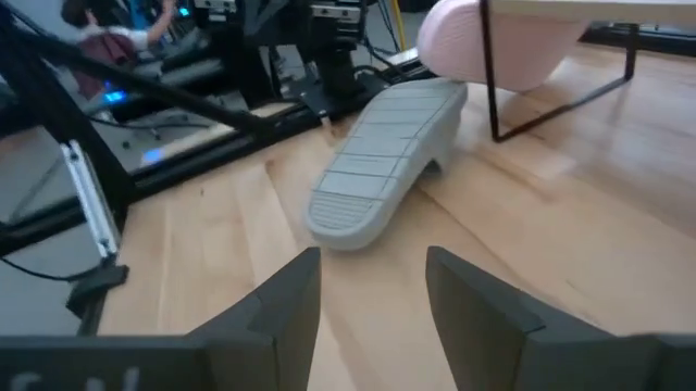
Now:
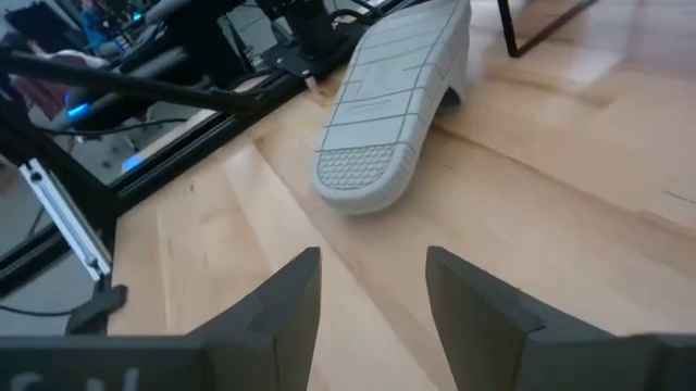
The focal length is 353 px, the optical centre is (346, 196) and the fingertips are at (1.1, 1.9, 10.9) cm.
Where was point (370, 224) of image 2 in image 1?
[344, 259]
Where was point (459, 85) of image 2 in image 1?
[442, 157]
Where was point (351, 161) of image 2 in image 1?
[338, 205]
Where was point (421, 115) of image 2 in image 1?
[401, 180]
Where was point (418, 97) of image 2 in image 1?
[402, 164]
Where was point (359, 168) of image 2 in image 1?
[343, 212]
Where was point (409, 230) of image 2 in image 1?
[373, 271]
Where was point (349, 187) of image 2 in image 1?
[332, 226]
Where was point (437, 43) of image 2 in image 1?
[429, 122]
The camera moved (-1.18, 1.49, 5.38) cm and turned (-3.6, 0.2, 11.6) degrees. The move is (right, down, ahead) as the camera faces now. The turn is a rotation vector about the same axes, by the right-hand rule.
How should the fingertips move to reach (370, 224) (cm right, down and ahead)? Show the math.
Same point in image 1: (344, 259)
Lens distortion: small
With the camera's turn undone = (344, 259) rotated by (3.6, -0.2, -11.6) degrees = (353, 236)
Disparity in x = 353 - 370 = -17 px
Pixels from centre = 353 - 346 = 7 px
Depth = (focal length × move right - pixels from centre × move ahead) / disparity = (353 × (-1.18) - 7 × 5.38) / (-17) = (-416.54 - 37.66) / (-17) = -454.2 / (-17) = 26.7 cm
Right of the camera = (x - centre x) × depth / focal length = (370 - 346) × 26.7 / 353 = 1.8 cm
Down from the camera = (y - centre y) × depth / focal length = (224 - 196) × 26.7 / 353 = 2.1 cm
Offset = (right, down, depth) - fingertips = (1.8, 2.1, 26.7) - (1.1, 1.9, 10.9) = (0.7, 0.2, 15.8) cm
Is that point where the fingertips would close? no
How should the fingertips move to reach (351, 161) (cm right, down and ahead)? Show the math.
Same point in image 1: (338, 205)
Lens distortion: small
With the camera's turn undone = (338, 205) rotated by (3.6, -0.2, -11.6) degrees = (337, 185)
Disparity in y = 185 - 161 = 24 px
Pixels from centre = 185 - 196 = -11 px
Depth = (focal length × move down - pixels from centre × move ahead) / disparity = (353 × 1.49 - (-11) × 5.38) / 24 = (525.97 - (-59.18)) / 24 = 585.15 / 24 = 24.4 cm
Right of the camera = (x - centre x) × depth / focal length = (351 - 346) × 24.4 / 353 = 0.3 cm
Down from the camera = (y - centre y) × depth / focal length = (161 - 196) × 24.4 / 353 = -2.4 cm
Offset = (right, down, depth) - fingertips = (0.3, -2.4, 24.4) - (1.1, 1.9, 10.9) = (-0.8, -4.3, 13.5) cm
Is that point where the fingertips would close? no
